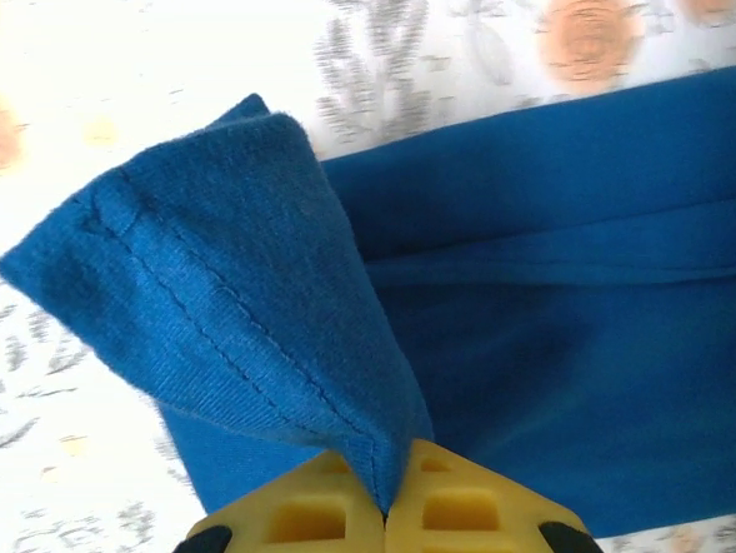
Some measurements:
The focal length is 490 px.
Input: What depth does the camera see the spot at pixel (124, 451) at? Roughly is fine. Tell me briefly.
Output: The spot at pixel (124, 451) appears at a camera distance of 20 centimetres.
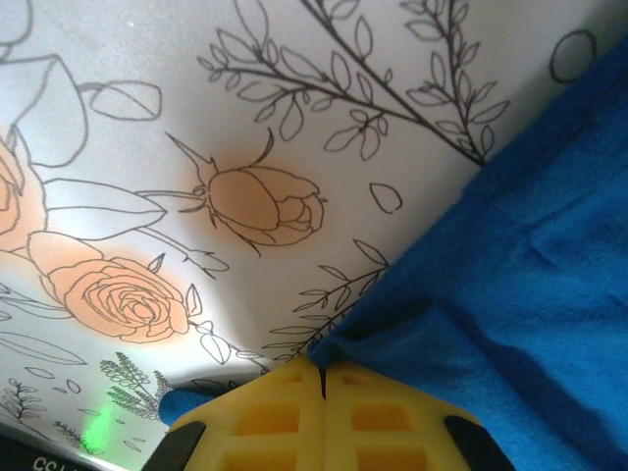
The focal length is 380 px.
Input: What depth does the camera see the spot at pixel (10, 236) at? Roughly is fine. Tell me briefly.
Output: The spot at pixel (10, 236) appears at a camera distance of 7 centimetres.
